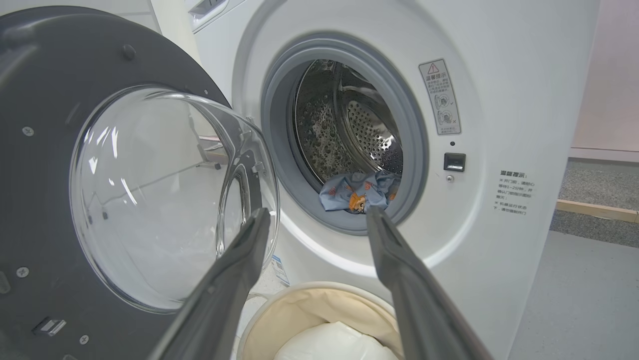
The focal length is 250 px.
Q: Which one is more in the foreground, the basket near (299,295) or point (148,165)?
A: Point (148,165)
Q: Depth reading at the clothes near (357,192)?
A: 50.5 cm
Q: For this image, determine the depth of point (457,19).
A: 21.4 cm
